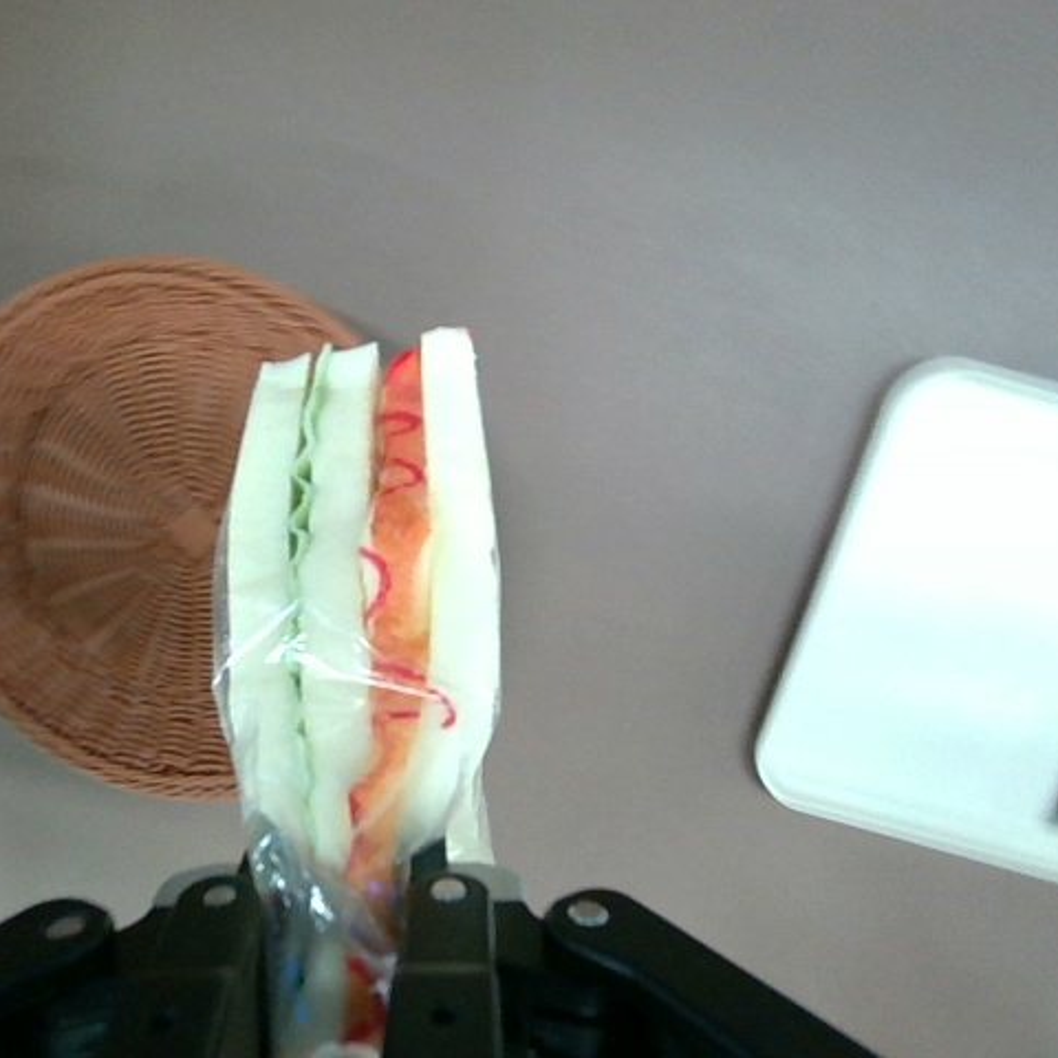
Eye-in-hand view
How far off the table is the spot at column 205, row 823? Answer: 0.0 cm.
